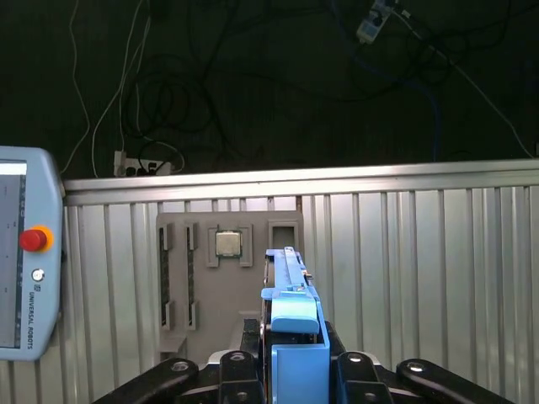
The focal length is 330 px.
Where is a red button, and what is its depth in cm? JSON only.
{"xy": [32, 240], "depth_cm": 42.8}
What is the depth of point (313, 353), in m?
0.114
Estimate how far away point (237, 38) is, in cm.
128.5
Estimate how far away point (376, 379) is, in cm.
9.7
